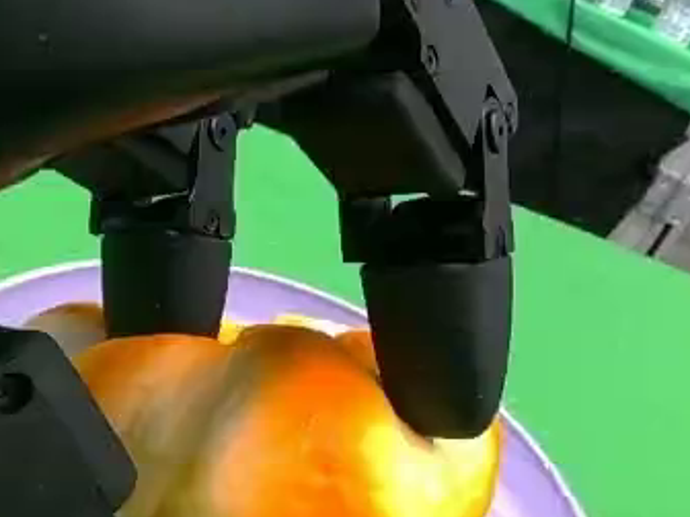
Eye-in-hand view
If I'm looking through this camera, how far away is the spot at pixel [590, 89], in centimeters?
Roughly 91.2 centimeters.
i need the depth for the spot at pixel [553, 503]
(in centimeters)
24.3 centimeters.
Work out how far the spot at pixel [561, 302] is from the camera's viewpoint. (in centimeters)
Approximately 42.1 centimeters.
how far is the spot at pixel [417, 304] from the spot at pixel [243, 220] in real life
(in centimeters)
I get 24.5 centimeters.
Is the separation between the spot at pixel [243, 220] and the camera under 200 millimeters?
No
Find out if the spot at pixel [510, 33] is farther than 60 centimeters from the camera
Yes
